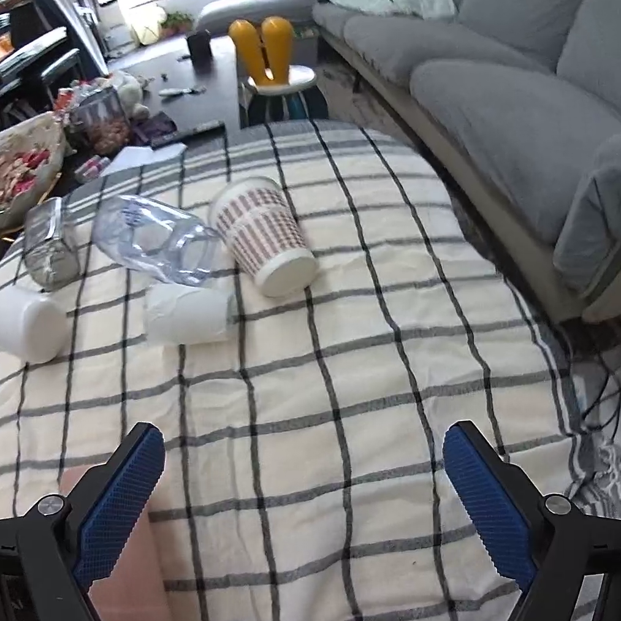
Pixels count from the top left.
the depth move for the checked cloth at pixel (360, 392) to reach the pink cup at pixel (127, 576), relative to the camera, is closer
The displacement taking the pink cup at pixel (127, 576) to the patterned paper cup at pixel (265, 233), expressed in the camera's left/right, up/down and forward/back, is 8 cm to the right, 23 cm up and 10 cm forward.
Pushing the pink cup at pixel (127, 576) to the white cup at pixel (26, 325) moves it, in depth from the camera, farther
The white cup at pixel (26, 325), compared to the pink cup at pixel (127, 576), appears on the left side in the image.
